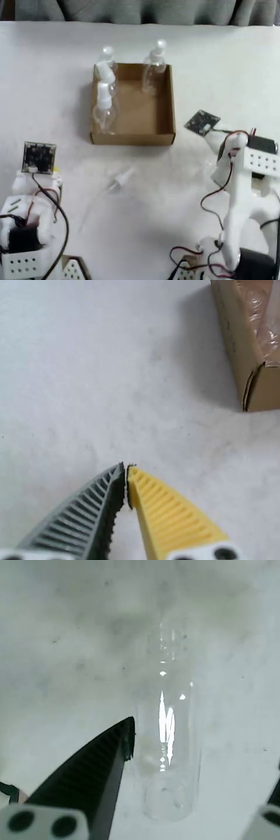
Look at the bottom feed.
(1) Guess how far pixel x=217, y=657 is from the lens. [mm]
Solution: About 161 millimetres.
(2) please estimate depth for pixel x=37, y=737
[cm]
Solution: About 18.2 centimetres.
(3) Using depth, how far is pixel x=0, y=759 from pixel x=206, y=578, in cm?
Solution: About 17.7 centimetres.
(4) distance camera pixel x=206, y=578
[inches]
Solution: About 5.7 inches.
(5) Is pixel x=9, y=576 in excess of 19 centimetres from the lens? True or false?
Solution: False.
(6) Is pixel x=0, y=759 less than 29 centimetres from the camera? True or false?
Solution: True.
